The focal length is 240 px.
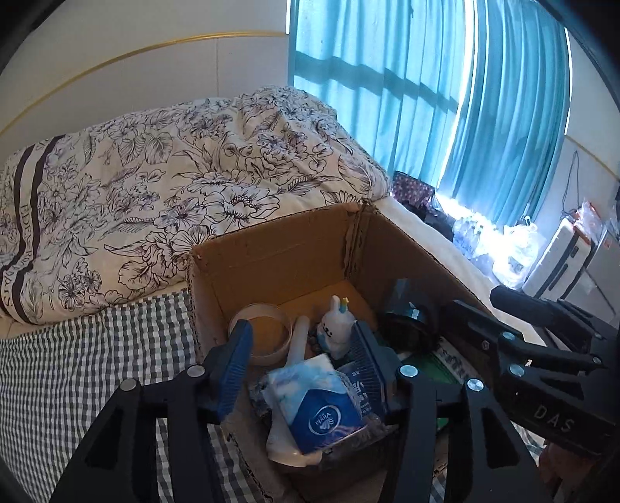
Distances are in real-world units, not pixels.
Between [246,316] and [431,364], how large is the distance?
0.240 m

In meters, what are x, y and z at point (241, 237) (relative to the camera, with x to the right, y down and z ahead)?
(-0.062, -0.029, 0.245)

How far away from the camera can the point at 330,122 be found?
2.052ft

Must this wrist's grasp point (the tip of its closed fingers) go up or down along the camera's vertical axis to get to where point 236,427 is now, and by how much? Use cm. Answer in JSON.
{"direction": "down", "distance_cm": 6.8}

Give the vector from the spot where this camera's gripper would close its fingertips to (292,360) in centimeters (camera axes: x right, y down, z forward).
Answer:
(-0.8, 6.9, 11.6)

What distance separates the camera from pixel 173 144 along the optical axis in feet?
1.544

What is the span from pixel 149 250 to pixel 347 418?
378mm

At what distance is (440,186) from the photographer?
1928 millimetres

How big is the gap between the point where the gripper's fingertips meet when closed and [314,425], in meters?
0.079

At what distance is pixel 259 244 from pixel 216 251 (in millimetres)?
49

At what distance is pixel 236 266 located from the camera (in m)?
0.265

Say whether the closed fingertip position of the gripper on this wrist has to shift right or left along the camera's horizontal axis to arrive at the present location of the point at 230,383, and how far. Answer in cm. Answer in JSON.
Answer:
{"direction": "left", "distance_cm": 2.7}

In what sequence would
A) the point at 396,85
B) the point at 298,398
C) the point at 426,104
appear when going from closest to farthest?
the point at 298,398
the point at 396,85
the point at 426,104

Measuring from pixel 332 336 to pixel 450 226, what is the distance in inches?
66.72

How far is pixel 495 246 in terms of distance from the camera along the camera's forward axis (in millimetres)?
1287

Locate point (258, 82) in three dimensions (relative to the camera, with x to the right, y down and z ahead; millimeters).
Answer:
(-196, -847, 856)

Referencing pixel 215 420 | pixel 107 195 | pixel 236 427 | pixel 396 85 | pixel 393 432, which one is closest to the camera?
pixel 215 420

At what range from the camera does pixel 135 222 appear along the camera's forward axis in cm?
37.0

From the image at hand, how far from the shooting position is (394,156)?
59.50 inches

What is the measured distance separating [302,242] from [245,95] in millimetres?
600

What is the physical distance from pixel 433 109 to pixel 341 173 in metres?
1.637

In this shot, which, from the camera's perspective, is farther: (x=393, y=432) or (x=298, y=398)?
(x=393, y=432)

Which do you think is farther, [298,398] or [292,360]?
[292,360]

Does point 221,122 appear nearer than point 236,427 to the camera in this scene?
No

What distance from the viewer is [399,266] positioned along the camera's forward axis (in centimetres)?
26.9

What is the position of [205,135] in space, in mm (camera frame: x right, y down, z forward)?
(-231, -318, 487)

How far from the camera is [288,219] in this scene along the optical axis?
0.852 feet
